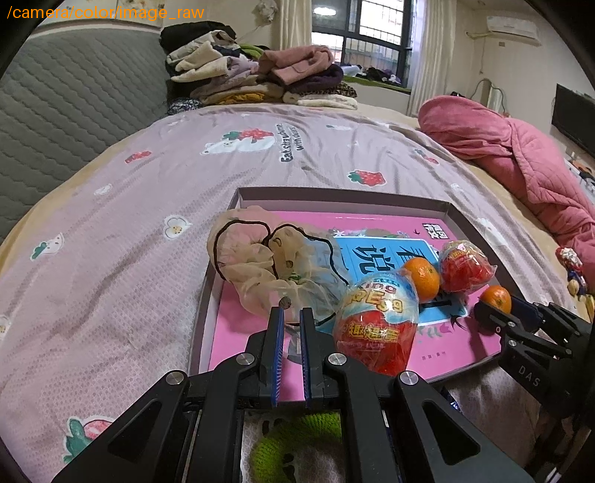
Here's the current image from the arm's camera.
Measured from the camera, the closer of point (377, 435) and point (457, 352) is point (377, 435).
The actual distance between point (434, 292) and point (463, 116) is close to 31.4 inches.
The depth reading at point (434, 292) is 6.4 inches.
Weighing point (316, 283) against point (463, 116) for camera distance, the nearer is point (316, 283).
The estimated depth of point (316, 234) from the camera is 6.9 inches.
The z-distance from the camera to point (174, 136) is 18.9 inches.
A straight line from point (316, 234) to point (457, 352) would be 6.1 inches long.
